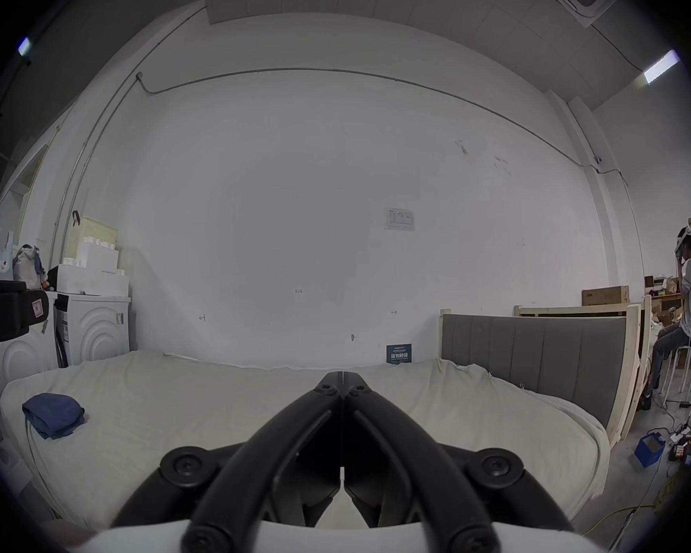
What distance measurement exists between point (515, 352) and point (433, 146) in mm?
1744

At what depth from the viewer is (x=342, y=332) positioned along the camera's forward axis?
136.3cm

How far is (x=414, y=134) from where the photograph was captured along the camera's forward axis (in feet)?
5.431

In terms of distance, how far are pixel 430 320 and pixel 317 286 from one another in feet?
2.644

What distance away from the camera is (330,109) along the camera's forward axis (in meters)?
1.564

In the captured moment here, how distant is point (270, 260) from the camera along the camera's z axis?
1359 millimetres

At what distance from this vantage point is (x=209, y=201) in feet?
4.399

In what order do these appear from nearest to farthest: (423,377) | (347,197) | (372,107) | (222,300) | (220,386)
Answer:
1. (220,386)
2. (423,377)
3. (222,300)
4. (347,197)
5. (372,107)

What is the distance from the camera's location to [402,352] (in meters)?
1.398

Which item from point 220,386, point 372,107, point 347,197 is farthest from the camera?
point 372,107

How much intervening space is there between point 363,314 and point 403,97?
6.916 ft

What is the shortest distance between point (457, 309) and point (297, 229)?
1264 millimetres

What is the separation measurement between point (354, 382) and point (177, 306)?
5.276 feet

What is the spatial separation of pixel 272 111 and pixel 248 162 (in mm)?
564

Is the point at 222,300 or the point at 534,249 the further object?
the point at 534,249

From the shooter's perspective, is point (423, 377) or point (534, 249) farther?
point (534, 249)

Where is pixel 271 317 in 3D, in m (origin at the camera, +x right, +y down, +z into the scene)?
(-0.453, 0.249, 1.313)

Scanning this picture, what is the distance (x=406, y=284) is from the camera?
1.466 metres

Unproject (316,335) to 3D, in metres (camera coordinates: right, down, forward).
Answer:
(-0.177, 0.361, 1.337)

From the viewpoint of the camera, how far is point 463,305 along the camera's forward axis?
1511mm

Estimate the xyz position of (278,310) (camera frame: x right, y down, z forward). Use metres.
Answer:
(-0.411, 0.206, 1.325)

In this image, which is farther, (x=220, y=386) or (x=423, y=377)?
(x=423, y=377)

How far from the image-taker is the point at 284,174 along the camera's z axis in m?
1.439
